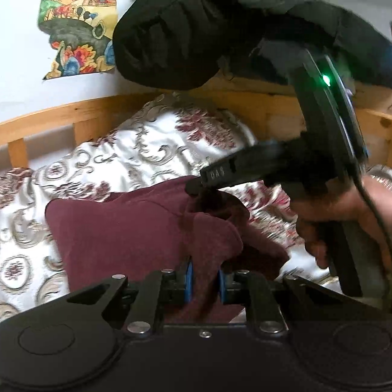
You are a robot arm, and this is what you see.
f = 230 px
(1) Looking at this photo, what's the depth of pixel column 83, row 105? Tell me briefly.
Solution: The camera sees pixel column 83, row 105 at a depth of 521 millimeters.
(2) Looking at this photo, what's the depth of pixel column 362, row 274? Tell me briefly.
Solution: The camera sees pixel column 362, row 274 at a depth of 129 millimeters.
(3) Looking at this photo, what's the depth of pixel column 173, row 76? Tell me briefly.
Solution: The camera sees pixel column 173, row 76 at a depth of 441 millimeters.
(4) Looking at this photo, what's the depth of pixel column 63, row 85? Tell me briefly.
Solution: The camera sees pixel column 63, row 85 at a depth of 509 millimeters.
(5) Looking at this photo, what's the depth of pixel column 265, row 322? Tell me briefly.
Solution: The camera sees pixel column 265, row 322 at a depth of 58 millimeters.
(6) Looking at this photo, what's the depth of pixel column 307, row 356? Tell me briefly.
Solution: The camera sees pixel column 307, row 356 at a depth of 40 millimeters.
